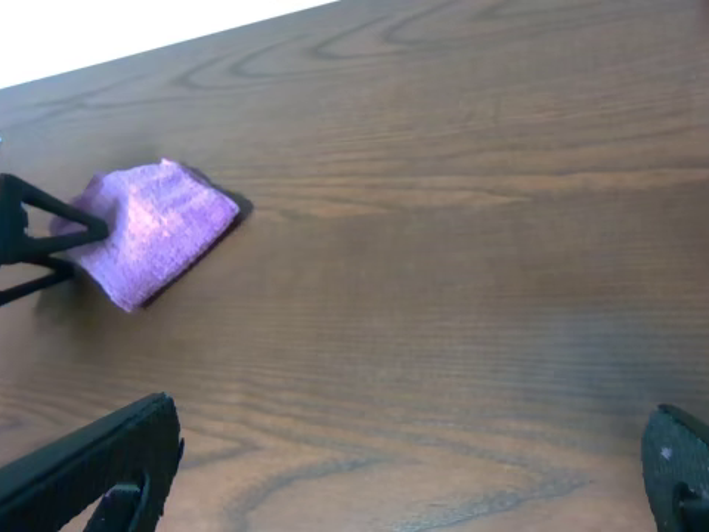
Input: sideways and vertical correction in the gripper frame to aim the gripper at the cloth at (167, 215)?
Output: It's 202mm to the left and 57mm down in the gripper's frame.
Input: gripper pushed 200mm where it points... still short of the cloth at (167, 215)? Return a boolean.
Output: True
